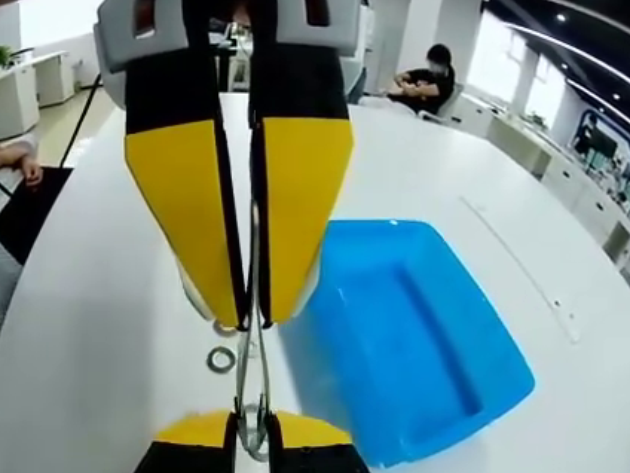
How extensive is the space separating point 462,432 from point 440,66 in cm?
256.1

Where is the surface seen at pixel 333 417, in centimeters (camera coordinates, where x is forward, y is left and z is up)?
(16.8, -1.5, -10.8)

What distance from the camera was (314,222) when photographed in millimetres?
69

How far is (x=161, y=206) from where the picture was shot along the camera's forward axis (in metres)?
0.061

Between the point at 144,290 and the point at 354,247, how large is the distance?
165mm

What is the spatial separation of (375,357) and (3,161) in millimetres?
979

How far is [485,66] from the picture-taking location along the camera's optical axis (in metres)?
3.819

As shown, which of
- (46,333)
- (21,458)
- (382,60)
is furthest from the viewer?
(382,60)

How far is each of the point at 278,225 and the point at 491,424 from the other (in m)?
0.234

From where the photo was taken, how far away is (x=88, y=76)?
313.2cm

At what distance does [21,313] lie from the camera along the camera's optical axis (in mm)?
153

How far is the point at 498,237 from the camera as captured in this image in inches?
16.31

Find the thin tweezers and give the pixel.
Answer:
(251, 356)

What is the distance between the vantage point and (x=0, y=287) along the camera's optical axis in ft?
0.523

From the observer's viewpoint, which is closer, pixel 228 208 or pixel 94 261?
pixel 228 208

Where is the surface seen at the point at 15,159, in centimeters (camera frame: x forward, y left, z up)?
(56.6, 81.8, 25.6)

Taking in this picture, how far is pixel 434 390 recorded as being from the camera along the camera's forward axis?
7.68 inches
